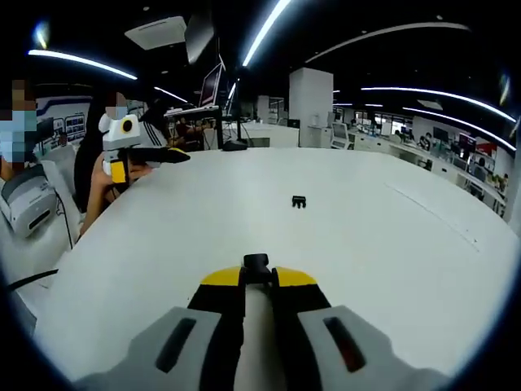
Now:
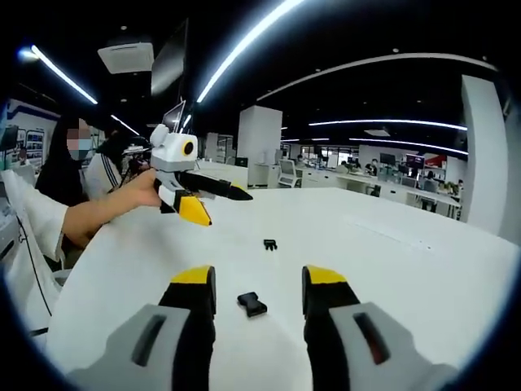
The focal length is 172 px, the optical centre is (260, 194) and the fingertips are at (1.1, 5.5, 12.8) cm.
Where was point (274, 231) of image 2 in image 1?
[306, 188]
